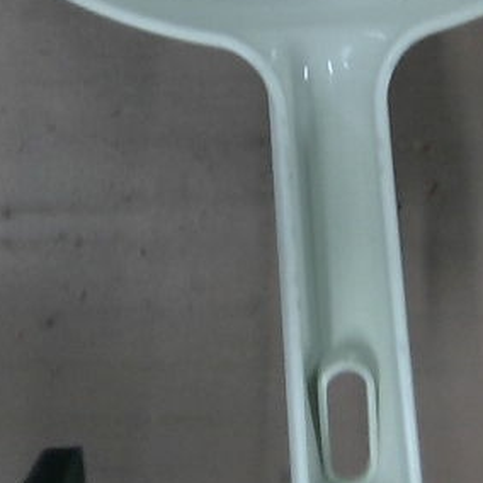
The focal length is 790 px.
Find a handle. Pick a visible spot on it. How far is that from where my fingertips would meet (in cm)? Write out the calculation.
Where the fingertips would meet: pixel (321, 463), depth ≈ 16.0 cm
Handle: pixel (346, 327), depth ≈ 19.7 cm
Forward = object depth − fingertip depth = 19.7 − 16.0 = 3.7 cm
Right of the fingertips ≈ 0.9 cm
Down from the fingertips ≈ -2.1 cm
Total distance = √(forward² + right² + down²) = √(3.7² + 0.9² + (-2.1)²) = 4.3 cm
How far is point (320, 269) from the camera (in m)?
0.195
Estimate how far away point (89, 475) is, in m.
0.286
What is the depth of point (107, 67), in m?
0.262
